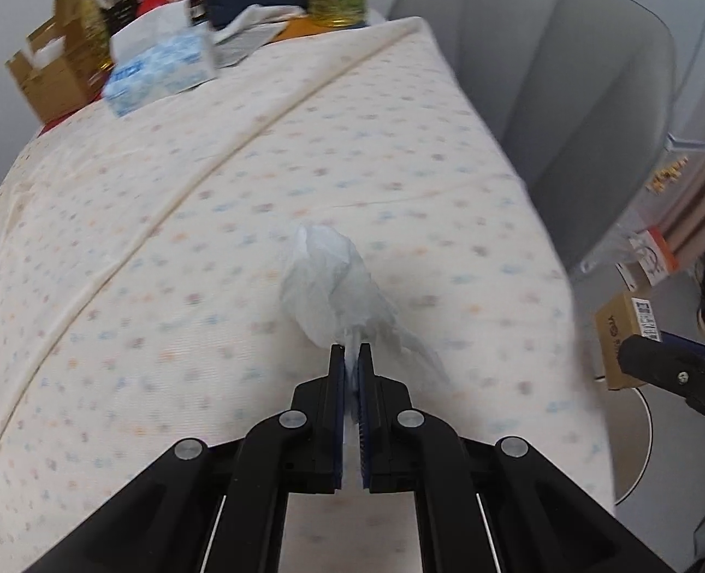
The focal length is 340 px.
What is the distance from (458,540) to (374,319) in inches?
3.44

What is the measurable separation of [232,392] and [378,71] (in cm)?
33.2

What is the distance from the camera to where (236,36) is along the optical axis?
38.5cm

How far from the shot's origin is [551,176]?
427 mm

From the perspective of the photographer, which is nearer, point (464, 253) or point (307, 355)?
point (307, 355)

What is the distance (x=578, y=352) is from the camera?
165 mm

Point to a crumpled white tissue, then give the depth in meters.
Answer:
(334, 291), 0.119 meters

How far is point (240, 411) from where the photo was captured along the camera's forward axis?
16.1cm

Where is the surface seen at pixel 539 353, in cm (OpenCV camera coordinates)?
(10.6, 3.9, 16.7)

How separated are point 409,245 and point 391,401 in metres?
0.127

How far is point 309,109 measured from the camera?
274 mm

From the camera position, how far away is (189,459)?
0.205ft

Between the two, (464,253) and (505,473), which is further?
(464,253)

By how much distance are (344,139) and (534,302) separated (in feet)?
0.609

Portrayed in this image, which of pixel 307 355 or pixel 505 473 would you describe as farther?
pixel 307 355

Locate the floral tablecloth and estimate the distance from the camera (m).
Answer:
(183, 259), 0.205 m

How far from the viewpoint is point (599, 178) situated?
1.086 feet

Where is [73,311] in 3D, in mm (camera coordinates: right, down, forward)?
(-206, 21, 185)

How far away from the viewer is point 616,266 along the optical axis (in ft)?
3.227
